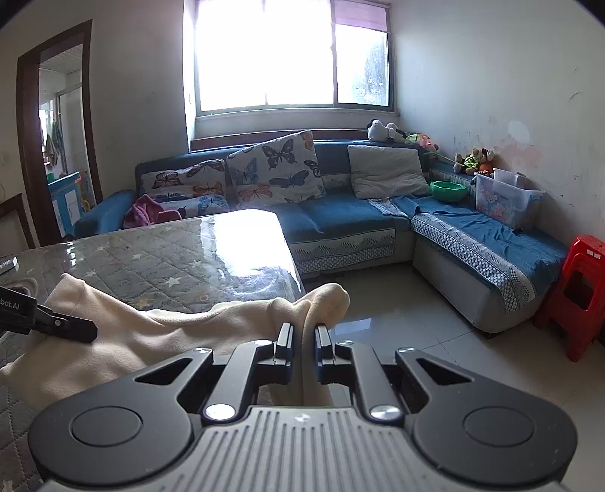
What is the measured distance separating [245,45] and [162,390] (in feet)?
9.728

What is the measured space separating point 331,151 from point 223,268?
1754 millimetres

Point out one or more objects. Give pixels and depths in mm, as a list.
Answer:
- blue sofa (340, 216): 1541 mm

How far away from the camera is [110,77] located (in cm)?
135.3

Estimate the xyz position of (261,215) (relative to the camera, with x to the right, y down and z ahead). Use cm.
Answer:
(-8.9, -10.6, 60.7)

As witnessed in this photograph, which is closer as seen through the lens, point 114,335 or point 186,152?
point 114,335

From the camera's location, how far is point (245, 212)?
2.047 ft

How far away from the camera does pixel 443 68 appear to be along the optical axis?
5.680 ft

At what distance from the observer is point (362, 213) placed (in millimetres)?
1557

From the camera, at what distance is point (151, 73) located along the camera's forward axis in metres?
1.458

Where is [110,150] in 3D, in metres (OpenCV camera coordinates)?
(-1.437, -0.849, 1.621)

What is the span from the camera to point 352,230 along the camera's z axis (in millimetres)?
1465

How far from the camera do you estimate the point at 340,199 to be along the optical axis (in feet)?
5.903

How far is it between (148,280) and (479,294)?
123.0 cm

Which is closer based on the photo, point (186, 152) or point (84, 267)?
point (84, 267)

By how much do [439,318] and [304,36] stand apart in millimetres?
2746

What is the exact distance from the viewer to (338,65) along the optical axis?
2.346 m

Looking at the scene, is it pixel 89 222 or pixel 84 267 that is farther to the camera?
pixel 89 222
